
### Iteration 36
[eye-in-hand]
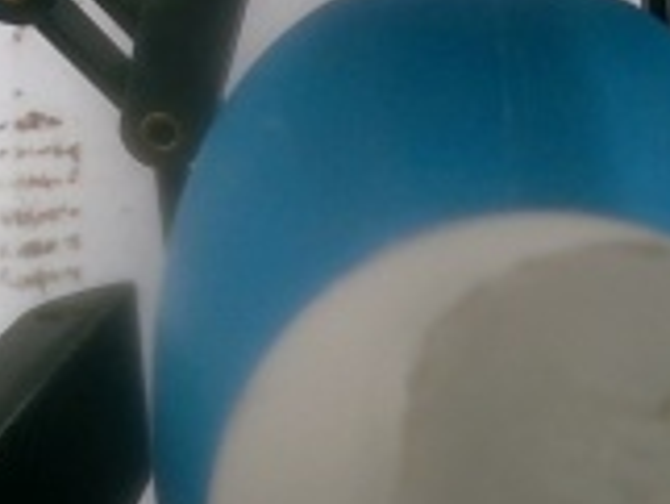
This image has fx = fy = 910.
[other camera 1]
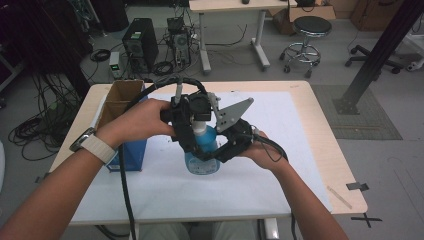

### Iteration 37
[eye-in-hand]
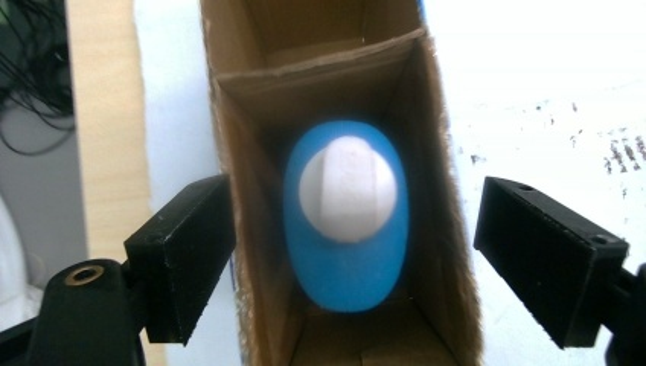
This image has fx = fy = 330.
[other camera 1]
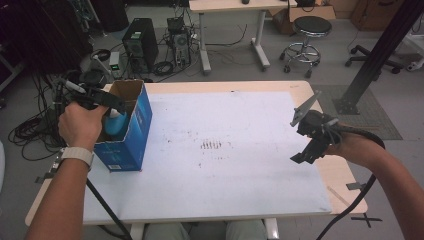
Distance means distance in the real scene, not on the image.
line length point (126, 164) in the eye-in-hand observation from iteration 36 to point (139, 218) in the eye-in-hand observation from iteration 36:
2.0 cm
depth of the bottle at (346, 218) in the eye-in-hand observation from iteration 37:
11.1 cm
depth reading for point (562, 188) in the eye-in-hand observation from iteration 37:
29.0 cm
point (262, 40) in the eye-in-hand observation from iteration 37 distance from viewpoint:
28.9 cm
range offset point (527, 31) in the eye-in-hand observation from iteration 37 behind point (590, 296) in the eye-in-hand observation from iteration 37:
24.0 cm
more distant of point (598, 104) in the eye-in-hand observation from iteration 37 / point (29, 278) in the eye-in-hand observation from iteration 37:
Point (29, 278) in the eye-in-hand observation from iteration 37
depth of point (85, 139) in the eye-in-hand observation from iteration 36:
32.9 cm
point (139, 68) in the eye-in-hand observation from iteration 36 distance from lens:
8.7 cm
